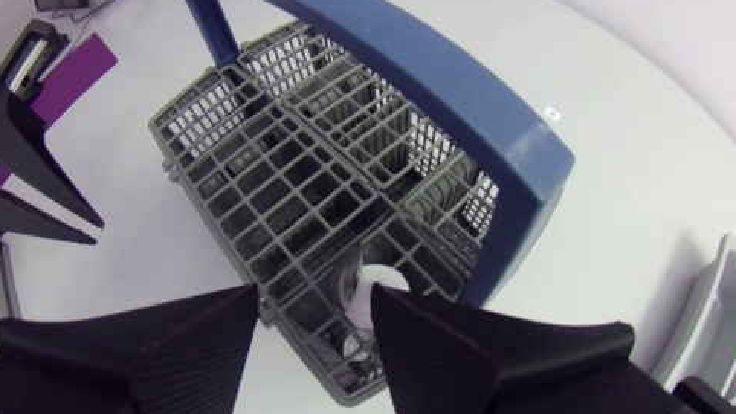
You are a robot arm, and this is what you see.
camera depth of the pale utensil at (362, 294) (inches):
5.2
the point at (226, 63) depth (from camera) (inches):
8.2
the point at (422, 71) depth (inches):
2.7
the point at (61, 46) camera range (inches):
20.3
the point at (539, 349) depth from viewpoint (inches):
2.1
the point at (217, 43) depth (from camera) (inches):
7.4
the point at (231, 84) camera distance (inches):
8.1
depth reading for the point at (355, 349) (inches):
5.3
